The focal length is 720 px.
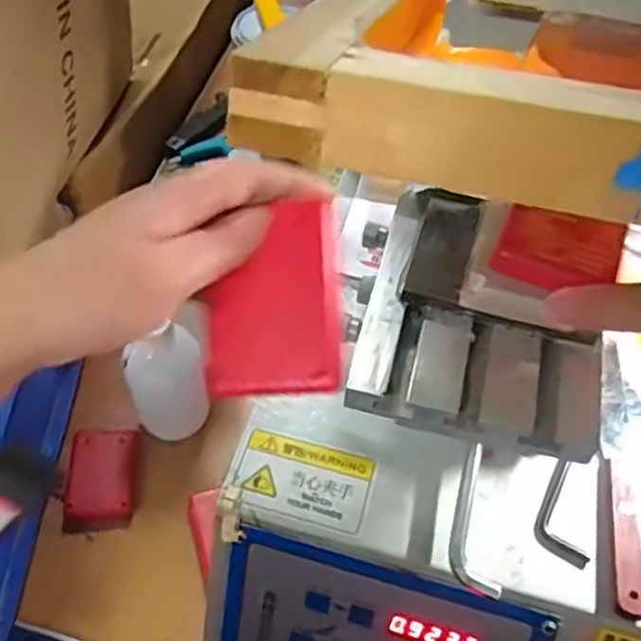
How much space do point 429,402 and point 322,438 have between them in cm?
12.0

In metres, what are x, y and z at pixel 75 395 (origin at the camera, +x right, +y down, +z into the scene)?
(-0.230, 0.070, 0.667)

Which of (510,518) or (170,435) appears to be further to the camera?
(170,435)

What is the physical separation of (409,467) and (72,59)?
17.66 inches

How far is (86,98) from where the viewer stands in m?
0.67

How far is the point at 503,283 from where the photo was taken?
0.35m

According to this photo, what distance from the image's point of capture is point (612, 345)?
1.654ft

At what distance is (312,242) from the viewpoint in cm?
28.3

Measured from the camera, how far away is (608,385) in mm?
485

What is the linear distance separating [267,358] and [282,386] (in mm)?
13

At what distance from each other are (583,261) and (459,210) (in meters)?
0.10

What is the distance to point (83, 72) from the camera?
2.118 ft

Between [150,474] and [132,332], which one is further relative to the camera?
[150,474]

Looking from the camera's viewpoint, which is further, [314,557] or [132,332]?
[314,557]

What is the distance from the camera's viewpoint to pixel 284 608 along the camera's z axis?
44.2cm

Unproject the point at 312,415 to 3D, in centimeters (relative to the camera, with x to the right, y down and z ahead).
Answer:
(-0.6, 6.0, 45.8)

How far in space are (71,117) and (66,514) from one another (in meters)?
0.35

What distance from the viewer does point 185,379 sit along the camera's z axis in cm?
60.3

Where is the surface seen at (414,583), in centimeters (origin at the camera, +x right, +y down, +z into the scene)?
(5.3, 14.9, 41.4)

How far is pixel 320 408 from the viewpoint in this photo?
459mm

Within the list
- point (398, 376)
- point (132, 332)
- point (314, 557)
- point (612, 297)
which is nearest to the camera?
point (132, 332)

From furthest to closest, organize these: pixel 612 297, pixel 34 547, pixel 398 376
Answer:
pixel 34 547
pixel 398 376
pixel 612 297

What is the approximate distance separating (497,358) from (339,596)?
0.17 meters
